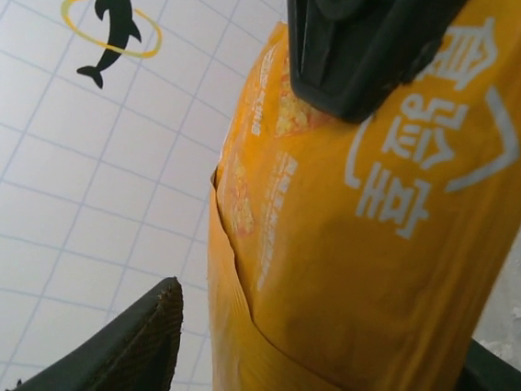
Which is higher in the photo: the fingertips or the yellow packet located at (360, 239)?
The yellow packet located at (360, 239).
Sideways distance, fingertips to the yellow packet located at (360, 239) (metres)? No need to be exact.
0.01 m right.
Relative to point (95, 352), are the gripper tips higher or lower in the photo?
Higher.
